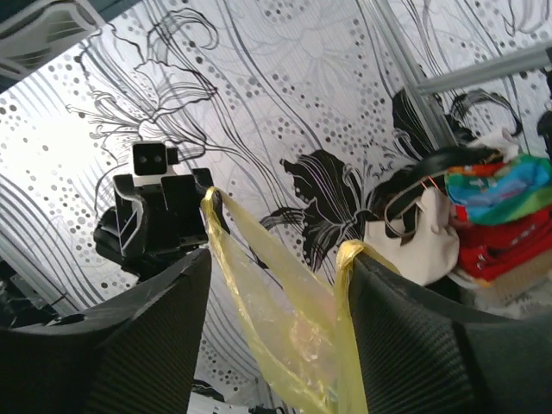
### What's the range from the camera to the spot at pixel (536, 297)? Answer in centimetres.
65.2 cm

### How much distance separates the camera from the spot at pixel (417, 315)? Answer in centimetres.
7.4 cm

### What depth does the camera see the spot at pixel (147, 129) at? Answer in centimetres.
78.3 cm

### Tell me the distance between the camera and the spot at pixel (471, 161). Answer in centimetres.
75.3 cm

